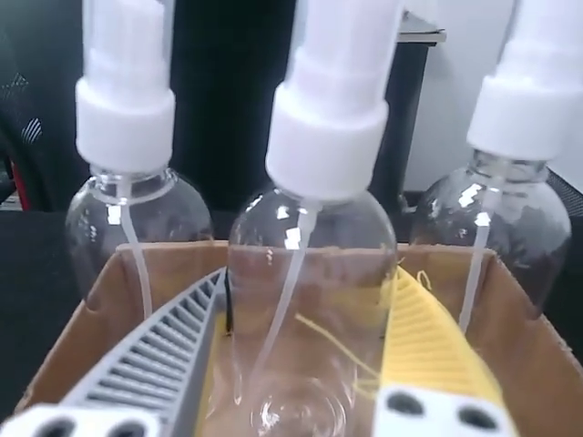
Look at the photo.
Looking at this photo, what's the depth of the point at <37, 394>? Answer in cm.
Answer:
12 cm or so.
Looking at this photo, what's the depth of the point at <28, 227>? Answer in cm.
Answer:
29 cm or so.
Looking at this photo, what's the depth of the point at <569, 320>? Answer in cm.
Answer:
22 cm or so.
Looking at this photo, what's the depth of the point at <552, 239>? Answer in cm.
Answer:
11 cm or so.
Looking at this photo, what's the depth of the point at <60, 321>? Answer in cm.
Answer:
21 cm or so.
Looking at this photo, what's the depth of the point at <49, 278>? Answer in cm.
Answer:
24 cm or so.
